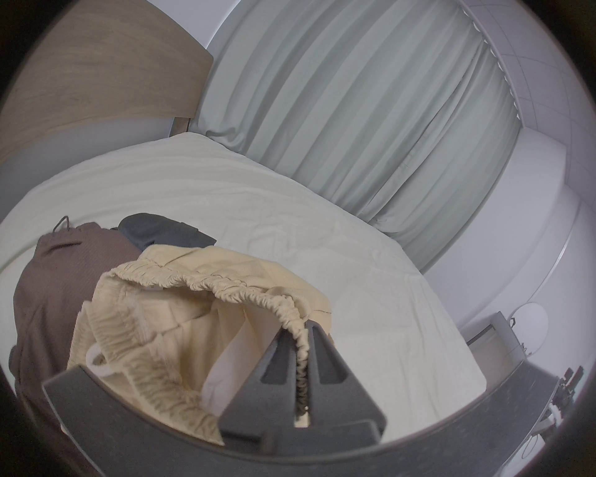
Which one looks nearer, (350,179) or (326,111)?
(326,111)

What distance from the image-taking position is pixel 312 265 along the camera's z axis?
0.405 m

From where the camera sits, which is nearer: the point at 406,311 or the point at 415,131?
the point at 406,311

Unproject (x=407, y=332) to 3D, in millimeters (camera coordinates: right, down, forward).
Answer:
(332, 282, 387)

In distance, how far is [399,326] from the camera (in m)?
0.393

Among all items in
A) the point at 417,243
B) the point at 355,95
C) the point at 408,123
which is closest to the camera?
the point at 355,95

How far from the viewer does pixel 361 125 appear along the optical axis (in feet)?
2.853

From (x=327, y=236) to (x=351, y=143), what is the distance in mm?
746

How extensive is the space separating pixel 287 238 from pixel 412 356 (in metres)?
0.478

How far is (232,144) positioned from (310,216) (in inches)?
27.44

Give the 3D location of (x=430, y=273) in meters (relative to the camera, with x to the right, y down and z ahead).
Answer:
(1.675, 0.435, 1.660)

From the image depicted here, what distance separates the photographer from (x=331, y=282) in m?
0.393

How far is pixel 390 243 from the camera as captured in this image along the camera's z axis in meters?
1.210

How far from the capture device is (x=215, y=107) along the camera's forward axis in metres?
0.679

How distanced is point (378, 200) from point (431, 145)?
0.623 meters

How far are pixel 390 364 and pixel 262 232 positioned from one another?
0.437 metres

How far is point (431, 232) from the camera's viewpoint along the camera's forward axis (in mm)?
1430

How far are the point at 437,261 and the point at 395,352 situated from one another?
2.003m

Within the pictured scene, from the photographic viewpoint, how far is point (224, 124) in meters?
0.766

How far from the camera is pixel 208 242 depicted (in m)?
0.234

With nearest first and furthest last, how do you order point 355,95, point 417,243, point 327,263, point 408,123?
point 327,263, point 355,95, point 408,123, point 417,243

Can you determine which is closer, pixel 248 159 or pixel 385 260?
pixel 385 260

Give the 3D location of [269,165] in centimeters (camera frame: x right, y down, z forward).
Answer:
(-18.6, -48.5, 99.2)
